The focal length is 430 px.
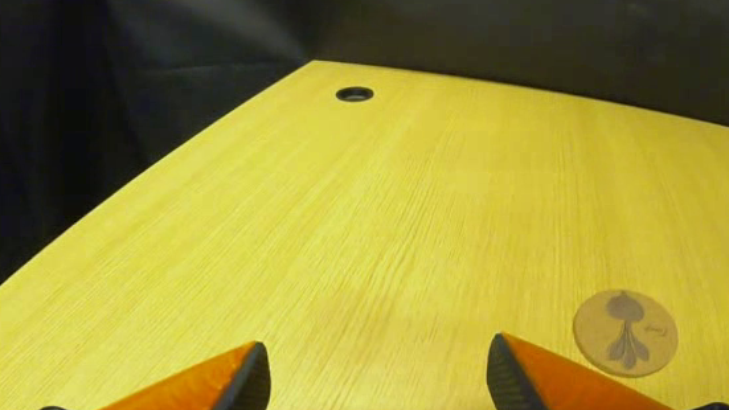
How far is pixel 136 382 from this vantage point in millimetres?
218

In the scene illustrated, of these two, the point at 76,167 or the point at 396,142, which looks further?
the point at 76,167

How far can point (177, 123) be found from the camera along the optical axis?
74.0cm

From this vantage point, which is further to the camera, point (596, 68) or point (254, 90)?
point (254, 90)

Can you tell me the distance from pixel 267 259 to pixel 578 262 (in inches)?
9.47

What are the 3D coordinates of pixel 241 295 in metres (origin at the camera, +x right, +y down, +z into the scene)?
(-0.087, 0.074, 0.286)

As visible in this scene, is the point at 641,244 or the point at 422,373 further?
the point at 641,244

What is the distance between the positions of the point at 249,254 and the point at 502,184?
241mm

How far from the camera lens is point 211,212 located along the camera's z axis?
1.190ft

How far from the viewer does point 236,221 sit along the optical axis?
352 mm

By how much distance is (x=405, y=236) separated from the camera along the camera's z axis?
33.4 cm

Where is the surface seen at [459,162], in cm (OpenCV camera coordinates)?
(9.8, -5.0, 42.5)

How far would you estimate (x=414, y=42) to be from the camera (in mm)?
596

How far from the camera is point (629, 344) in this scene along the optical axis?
0.230 meters

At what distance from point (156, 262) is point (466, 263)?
24.2 centimetres

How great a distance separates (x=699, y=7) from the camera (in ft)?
1.387

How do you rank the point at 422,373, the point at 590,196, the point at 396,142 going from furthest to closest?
the point at 396,142
the point at 590,196
the point at 422,373

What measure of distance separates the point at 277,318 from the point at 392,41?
20.03 inches

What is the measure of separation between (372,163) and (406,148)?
0.048 m

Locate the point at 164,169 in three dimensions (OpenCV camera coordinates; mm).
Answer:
(-218, -40, 423)

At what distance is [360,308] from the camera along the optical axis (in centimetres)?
27.7

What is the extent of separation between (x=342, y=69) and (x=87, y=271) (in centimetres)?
52.8

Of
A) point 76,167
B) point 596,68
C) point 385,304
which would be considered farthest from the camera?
point 76,167
